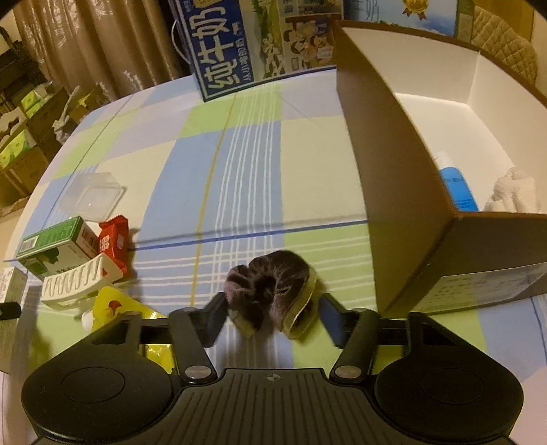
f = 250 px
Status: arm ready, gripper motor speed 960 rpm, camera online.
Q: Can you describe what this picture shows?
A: A black gripper is over a striped surface with a crumpled brown item in the middle, an open box on the right and several small colourful items on the left.
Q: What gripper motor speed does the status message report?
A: The reported gripper motor speed is 960 rpm.
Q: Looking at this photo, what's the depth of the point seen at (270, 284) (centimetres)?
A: 14.5 centimetres from the camera.
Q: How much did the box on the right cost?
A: I can't tell the price of the box from the photo.
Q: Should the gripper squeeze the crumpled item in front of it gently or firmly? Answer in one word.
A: Gently
